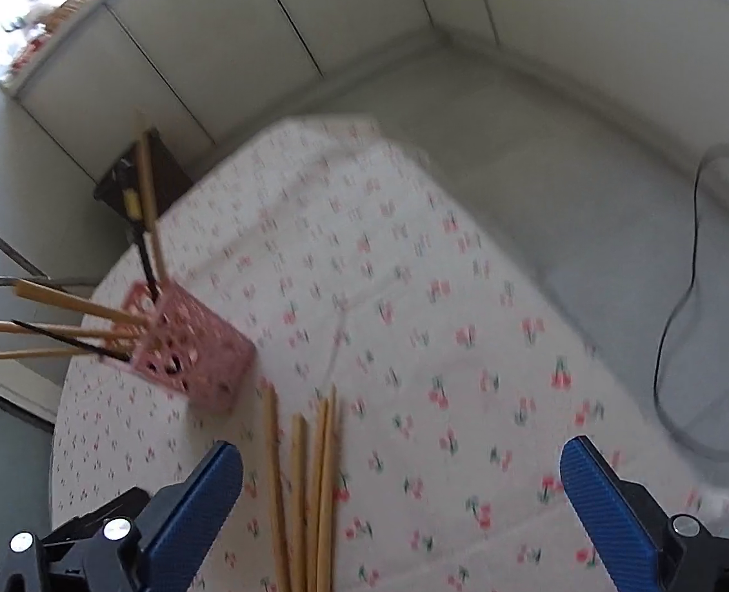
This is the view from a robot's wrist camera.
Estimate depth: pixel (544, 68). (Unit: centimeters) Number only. 74.0
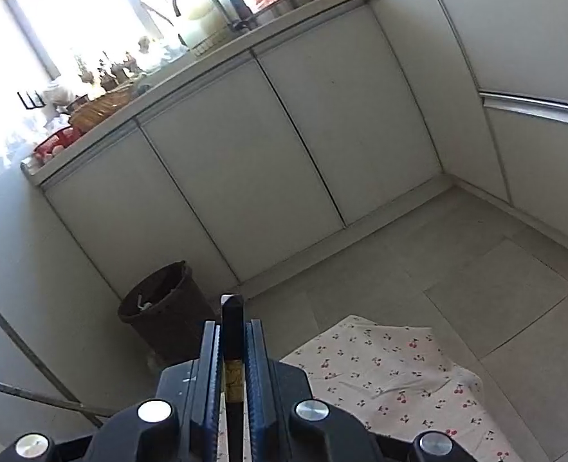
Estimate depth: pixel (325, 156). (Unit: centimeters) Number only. 122.0
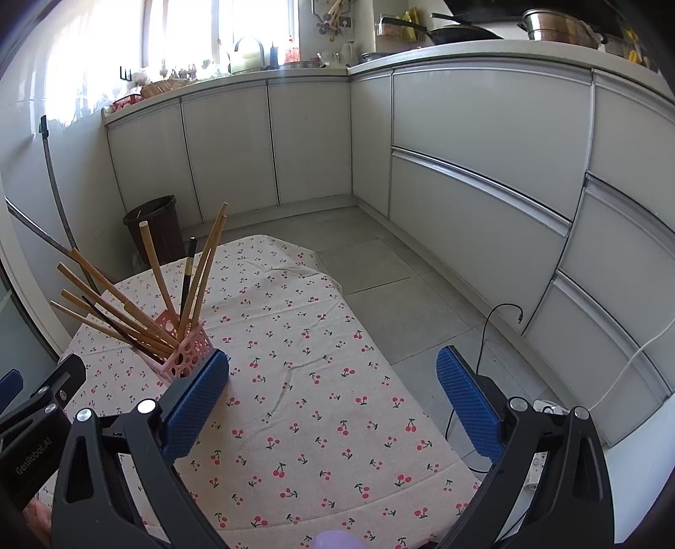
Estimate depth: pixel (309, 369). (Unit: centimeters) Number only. 32.3
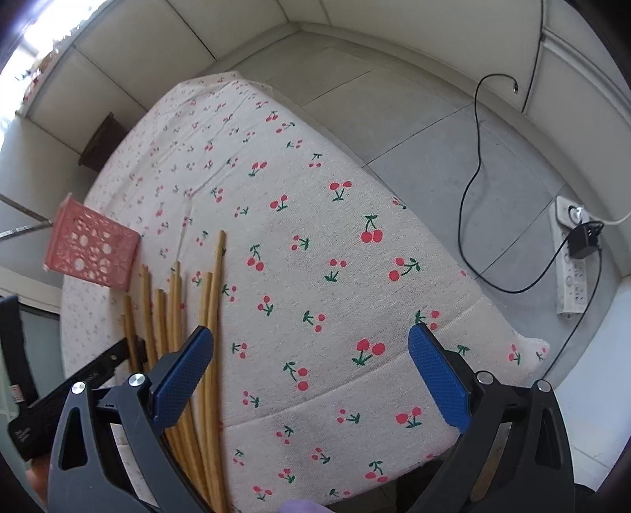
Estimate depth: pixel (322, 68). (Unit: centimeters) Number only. 61.8
